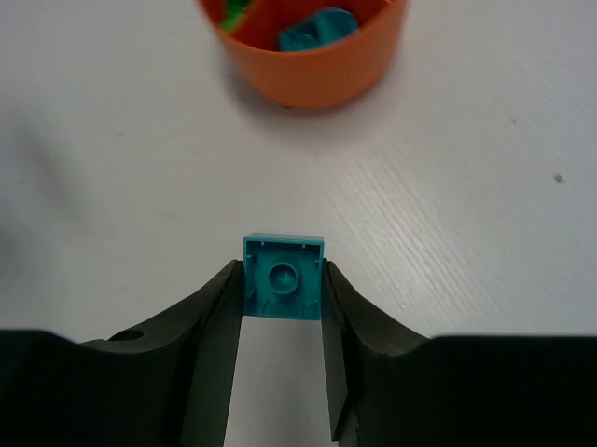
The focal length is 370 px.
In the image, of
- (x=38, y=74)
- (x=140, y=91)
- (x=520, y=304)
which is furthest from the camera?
(x=38, y=74)

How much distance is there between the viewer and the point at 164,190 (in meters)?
0.325

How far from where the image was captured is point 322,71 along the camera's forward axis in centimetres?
24.1

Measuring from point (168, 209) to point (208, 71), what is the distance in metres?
0.135

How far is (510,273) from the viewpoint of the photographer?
0.884ft

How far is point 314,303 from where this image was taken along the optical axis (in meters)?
0.144

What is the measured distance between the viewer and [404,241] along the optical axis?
28.5cm

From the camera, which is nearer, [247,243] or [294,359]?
[247,243]

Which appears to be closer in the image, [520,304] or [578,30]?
[520,304]

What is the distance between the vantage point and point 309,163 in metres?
0.308

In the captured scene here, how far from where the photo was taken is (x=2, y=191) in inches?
13.95

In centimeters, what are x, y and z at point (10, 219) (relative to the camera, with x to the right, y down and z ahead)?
(-27.7, -0.9, 34.8)

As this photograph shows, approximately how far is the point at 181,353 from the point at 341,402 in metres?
0.038

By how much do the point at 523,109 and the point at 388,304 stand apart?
188 millimetres

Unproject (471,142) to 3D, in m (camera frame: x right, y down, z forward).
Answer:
(0.137, -0.069, 0.289)

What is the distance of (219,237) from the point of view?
310 millimetres

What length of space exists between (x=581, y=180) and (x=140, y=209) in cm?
35.9
